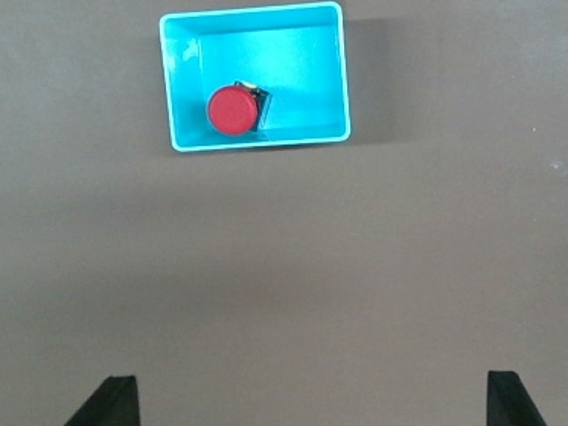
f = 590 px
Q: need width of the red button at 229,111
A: 3.9 cm
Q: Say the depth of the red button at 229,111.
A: 45.8 cm
